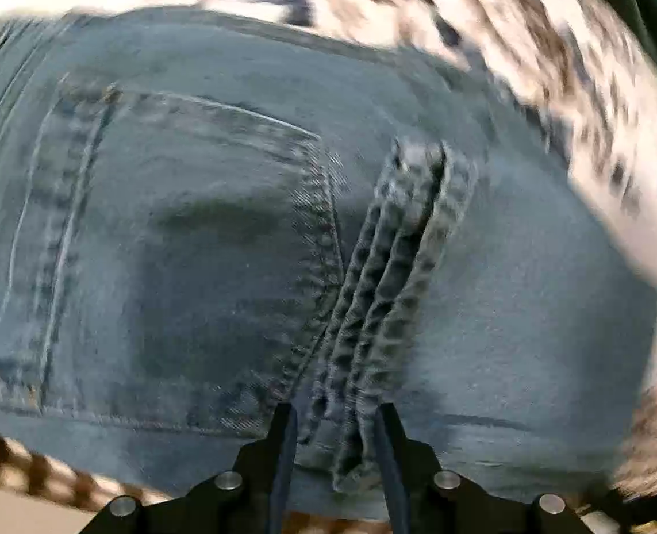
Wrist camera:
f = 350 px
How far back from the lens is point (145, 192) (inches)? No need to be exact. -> 6 in
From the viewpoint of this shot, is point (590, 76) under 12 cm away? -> no
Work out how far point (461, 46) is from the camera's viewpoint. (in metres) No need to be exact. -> 0.21 m
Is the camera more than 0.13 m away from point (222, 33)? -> yes
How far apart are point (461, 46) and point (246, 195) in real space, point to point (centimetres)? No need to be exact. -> 19 cm
